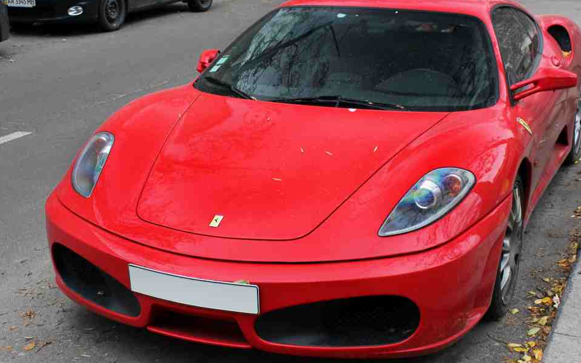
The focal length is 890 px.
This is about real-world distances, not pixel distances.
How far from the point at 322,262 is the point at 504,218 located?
0.90m

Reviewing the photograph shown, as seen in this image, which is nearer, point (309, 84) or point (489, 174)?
point (489, 174)

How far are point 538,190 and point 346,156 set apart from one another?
159 cm

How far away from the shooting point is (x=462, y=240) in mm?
3358

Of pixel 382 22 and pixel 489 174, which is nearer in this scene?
pixel 489 174

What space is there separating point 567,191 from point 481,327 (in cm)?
233

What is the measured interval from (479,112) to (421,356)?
117 centimetres

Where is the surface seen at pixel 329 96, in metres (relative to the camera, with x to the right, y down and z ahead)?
(0.19, -0.41, 4.30)

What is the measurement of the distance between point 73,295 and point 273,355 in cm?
86

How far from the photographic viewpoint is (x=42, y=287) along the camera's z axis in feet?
14.4

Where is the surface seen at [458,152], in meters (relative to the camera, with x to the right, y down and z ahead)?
(0.70, -0.12, 3.69)

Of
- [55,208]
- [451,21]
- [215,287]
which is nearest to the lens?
[215,287]

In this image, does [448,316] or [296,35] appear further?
[296,35]

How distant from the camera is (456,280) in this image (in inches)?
131

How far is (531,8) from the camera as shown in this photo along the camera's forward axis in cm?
1537

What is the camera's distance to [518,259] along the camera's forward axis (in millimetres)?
4216

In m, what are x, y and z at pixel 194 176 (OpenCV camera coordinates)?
(-0.39, -0.02, 3.67)

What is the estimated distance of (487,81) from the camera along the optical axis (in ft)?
14.1

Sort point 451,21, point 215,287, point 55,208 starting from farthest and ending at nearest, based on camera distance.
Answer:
point 451,21 → point 55,208 → point 215,287

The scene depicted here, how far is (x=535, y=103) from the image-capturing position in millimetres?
4667

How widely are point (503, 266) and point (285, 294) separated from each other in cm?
116

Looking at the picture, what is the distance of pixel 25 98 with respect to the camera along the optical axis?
8.73 metres

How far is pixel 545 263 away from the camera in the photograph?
475 cm
